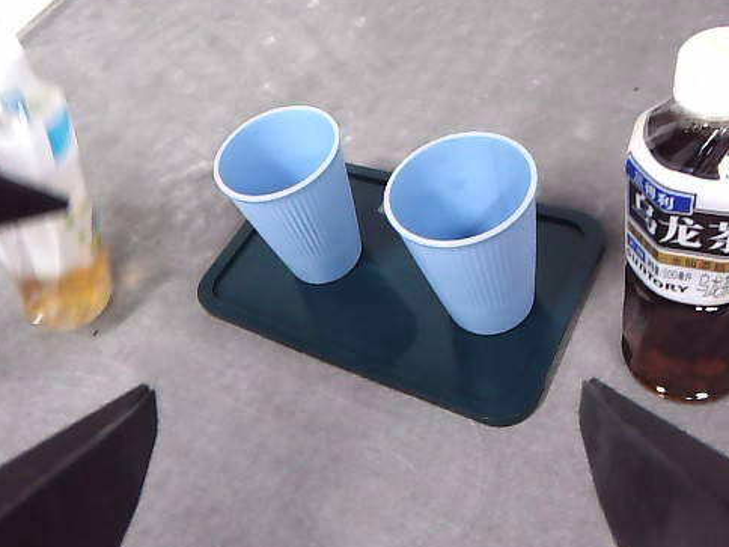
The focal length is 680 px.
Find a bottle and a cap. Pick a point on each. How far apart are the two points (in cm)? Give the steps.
Bottle: at (711, 157), depth ≈ 25.0 cm
Cap: at (725, 64), depth ≈ 23.5 cm
Offset in the image plane ≈ 3.0 cm
Depth offset = 25.0 - 23.5 = 1.5 cm
Total distance = √(offset in the image plane² + depth offset²) = √(3.0² + 1.5²) = 3.4 cm
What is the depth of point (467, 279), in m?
0.37
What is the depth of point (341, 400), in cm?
42.8
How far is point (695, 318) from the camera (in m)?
0.31
